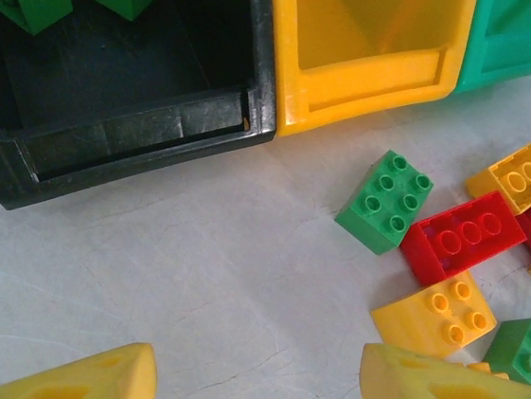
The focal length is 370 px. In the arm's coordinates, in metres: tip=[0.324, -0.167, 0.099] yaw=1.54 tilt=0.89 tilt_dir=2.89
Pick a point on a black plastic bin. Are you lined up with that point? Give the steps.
Black plastic bin: at (130, 128)
Where the gripper would land if lowered vertically: (211, 372)
Gap right in the picture ≈ -0.044 m
Gap up in the picture ≈ 0.091 m
Picture right, in the arm's axes = (cos(yaw), sin(yaw)) = (cos(1.54), sin(1.54)) = (0.031, 1.000)
Picture up, in the arm's axes = (-sin(yaw), cos(yaw)) = (-1.000, 0.031)
Move = gap right × picture right + gap up × picture up = -0.044 × (0.031, 1.000) + 0.091 × (-1.000, 0.031) = (-0.092, -0.041) m
Target = tip + move = (0.324, -0.167) + (-0.092, -0.041) = (0.232, -0.208) m
Length of the move = √((-0.092)² + (-0.041)²) = 0.101 m
Lined up (within 0.02 m)? 0.101 ≥ 0.02, so no
